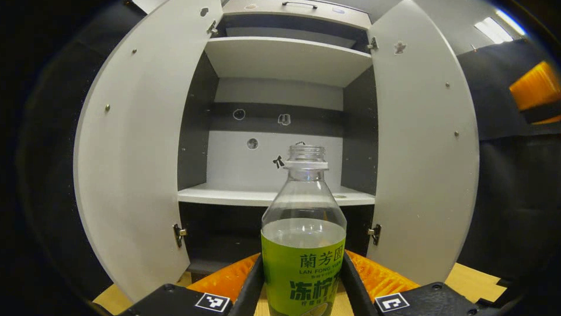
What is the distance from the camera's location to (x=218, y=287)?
8.3 cm

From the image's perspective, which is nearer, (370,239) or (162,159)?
(162,159)

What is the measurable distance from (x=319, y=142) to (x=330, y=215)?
59.9 centimetres

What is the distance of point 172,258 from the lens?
0.282m

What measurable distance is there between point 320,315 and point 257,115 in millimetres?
655

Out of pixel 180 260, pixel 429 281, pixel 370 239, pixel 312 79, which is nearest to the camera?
pixel 429 281

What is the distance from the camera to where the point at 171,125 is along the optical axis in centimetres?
32.6

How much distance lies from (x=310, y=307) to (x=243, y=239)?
0.540m

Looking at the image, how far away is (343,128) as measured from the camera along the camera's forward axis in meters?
0.683

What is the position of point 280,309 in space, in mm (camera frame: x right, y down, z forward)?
(-6, 127, 98)

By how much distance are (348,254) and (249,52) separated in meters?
0.585

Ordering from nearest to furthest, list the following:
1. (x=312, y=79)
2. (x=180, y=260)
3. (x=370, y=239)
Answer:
(x=180, y=260)
(x=370, y=239)
(x=312, y=79)

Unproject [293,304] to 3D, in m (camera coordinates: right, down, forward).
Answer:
(0.004, 0.114, 0.093)

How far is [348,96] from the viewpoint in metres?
0.644

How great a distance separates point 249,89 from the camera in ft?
2.155

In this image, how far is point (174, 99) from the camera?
1.054 feet

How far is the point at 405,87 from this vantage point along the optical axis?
31.1 cm

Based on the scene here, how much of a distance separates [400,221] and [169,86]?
1.781 feet

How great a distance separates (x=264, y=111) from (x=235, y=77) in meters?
0.198

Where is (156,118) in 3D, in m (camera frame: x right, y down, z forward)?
(-0.215, -0.081, 0.267)

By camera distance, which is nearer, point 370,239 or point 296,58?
point 370,239

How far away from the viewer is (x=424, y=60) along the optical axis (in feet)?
0.775
